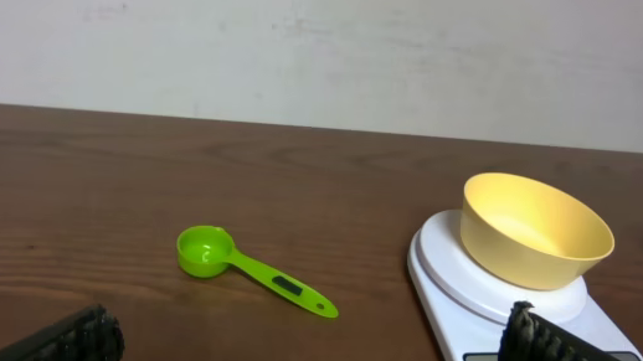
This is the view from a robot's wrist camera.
the depth at the spot at pixel (529, 41)?
A) 32.3 centimetres B) 61.2 centimetres
B)
Tell me: the spot at pixel (385, 96) or the spot at pixel (66, 149), which is nearer the camera?
A) the spot at pixel (66, 149) B) the spot at pixel (385, 96)
A)
Is the spot at pixel (440, 36) less than 88 centimetres from the camera?
A) Yes B) No
A)
How far are the spot at pixel (529, 41) and the spot at pixel (440, 36) from each other?
A) 9.1 centimetres B) 3.6 centimetres C) 14.3 centimetres D) 5.7 centimetres
C)
In the actual world, the spot at pixel (613, 62) is how far from the spot at pixel (385, 96)?
A) 72.6 centimetres B) 19.5 centimetres C) 37.7 centimetres
C)
Depth to the spot at pixel (471, 120), please.
A) 120.1 centimetres B) 66.7 centimetres C) 37.1 centimetres D) 216.1 centimetres
B)
Work out which of the spot at pixel (613, 62) and the spot at pixel (365, 223) is closer to the camera.
A) the spot at pixel (365, 223) B) the spot at pixel (613, 62)
A)
